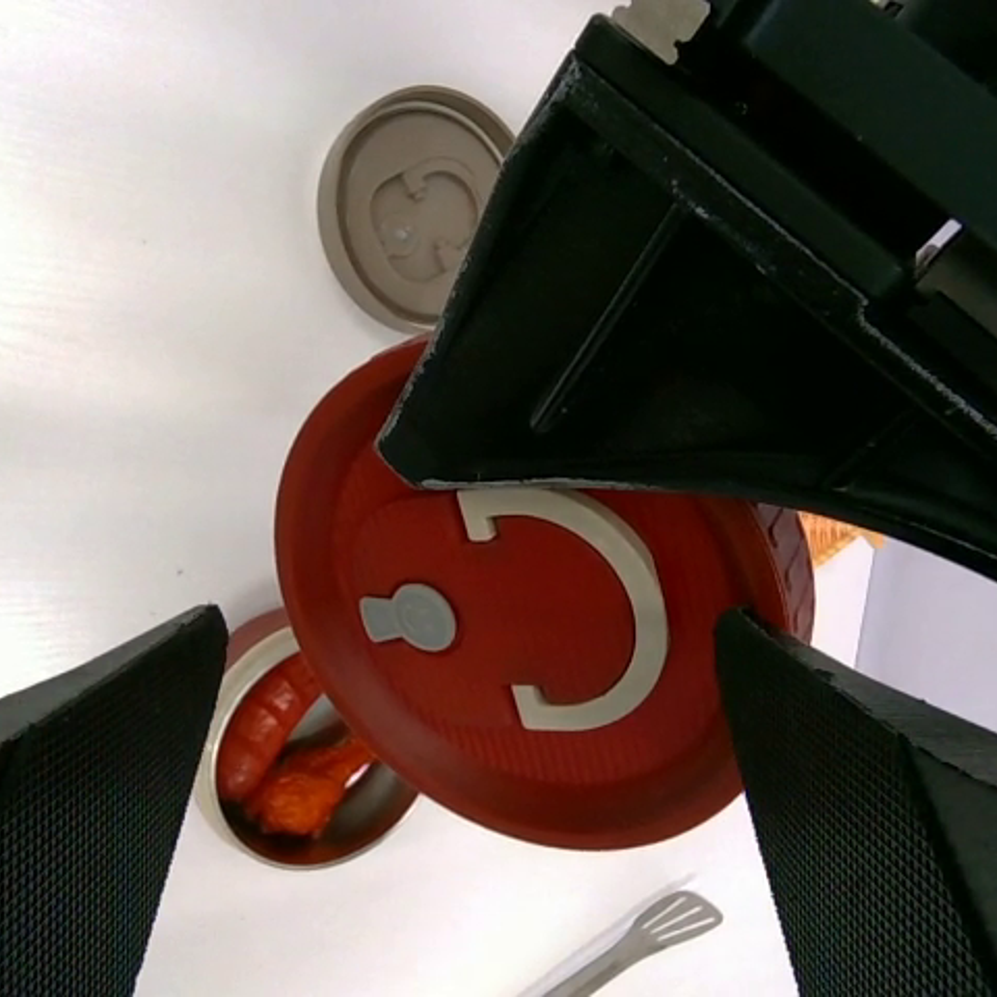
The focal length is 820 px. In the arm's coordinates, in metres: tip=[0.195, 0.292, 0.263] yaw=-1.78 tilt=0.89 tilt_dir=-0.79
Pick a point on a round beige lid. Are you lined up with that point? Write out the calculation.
Round beige lid: at (412, 167)
Going straight down, the gripper lands at: (360, 570)
Error right in the picture: about 0.127 m
Error up in the picture: about 0.142 m
Picture right, in the arm's axes = (cos(yaw), sin(yaw)) = (cos(-1.78), sin(-1.78)) = (-0.208, -0.978)
Picture up, in the arm's axes = (-sin(yaw), cos(yaw)) = (0.978, -0.208)
Move = error right * picture right + error up * picture up = 0.127 * (-0.208, -0.978) + 0.142 * (0.978, -0.208) = (0.112, -0.154) m
Target = tip + move = (0.195, 0.292) + (0.112, -0.154) = (0.307, 0.138) m
Length of the move = sqrt(0.112^2 + (-0.154)^2) = 0.190 m
Lined up (within 0.02 m)? 0.190 >= 0.02, so no
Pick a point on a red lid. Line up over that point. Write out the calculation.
Red lid: at (509, 638)
Going straight down, the gripper lands at: (360, 570)
Error right in the picture: about 0.019 m
Error up in the picture: about -0.011 m
Picture right, in the arm's axes = (cos(yaw), sin(yaw)) = (cos(-1.78), sin(-1.78)) = (-0.208, -0.978)
Picture up, in the arm's axes = (-sin(yaw), cos(yaw)) = (0.978, -0.208)
Move = error right * picture right + error up * picture up = 0.019 * (-0.208, -0.978) + (-0.011) * (0.978, -0.208) = (-0.015, -0.016) m
Target = tip + move = (0.195, 0.292) + (-0.015, -0.016) = (0.180, 0.276) m
Length of the move = sqrt((-0.015)^2 + (-0.016)^2) = 0.022 m
Lined up before moving (within 0.02 m)? 0.022 >= 0.02, so no
